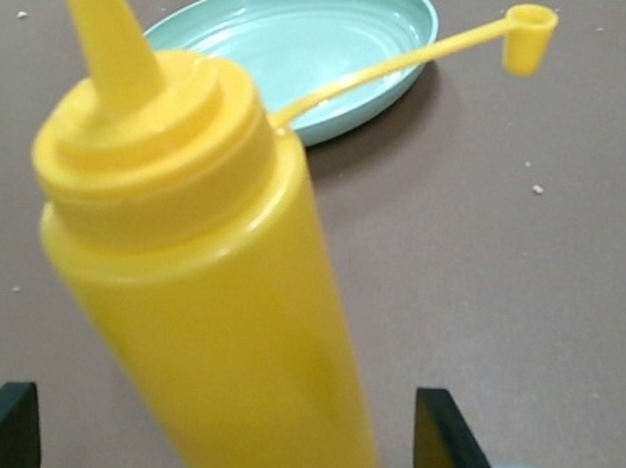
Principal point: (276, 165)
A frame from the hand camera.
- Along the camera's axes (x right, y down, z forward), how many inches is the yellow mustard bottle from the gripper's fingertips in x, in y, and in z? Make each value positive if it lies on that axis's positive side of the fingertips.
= -0.1, -2.0, -2.8
